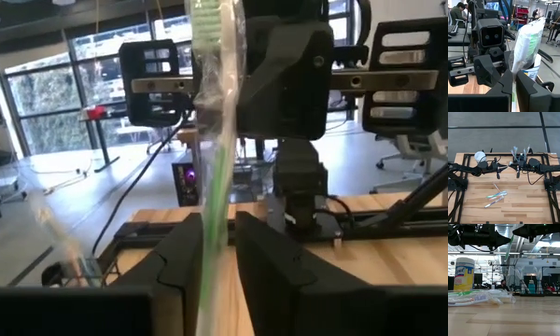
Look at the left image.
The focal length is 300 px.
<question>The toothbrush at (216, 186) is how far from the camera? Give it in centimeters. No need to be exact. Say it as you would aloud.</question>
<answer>Eleven centimetres.</answer>
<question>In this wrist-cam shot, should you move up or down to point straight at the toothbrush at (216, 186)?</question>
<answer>Up.</answer>
